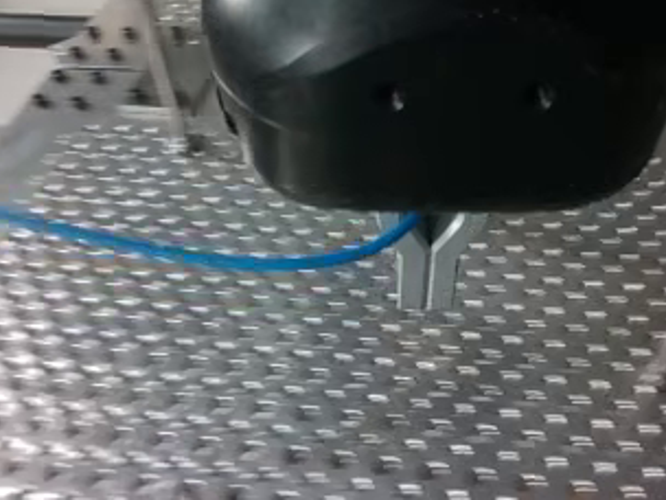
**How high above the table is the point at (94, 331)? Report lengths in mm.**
0

